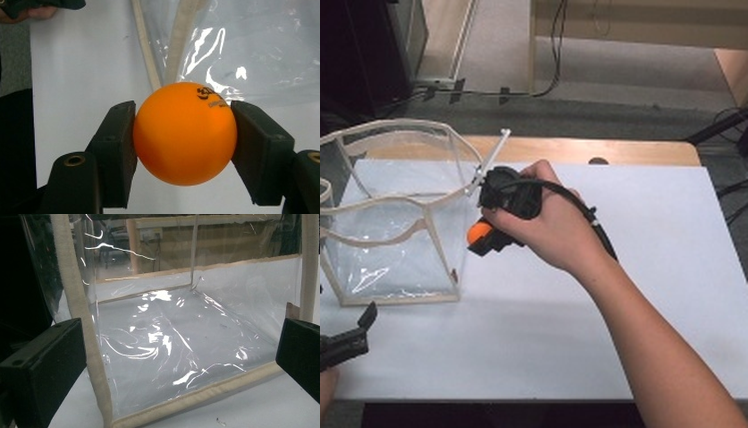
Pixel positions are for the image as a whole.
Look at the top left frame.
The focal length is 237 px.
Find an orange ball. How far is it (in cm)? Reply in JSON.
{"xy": [185, 134], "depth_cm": 8.9}
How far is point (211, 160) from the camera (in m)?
0.091
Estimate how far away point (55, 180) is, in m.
0.066
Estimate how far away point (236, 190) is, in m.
0.254
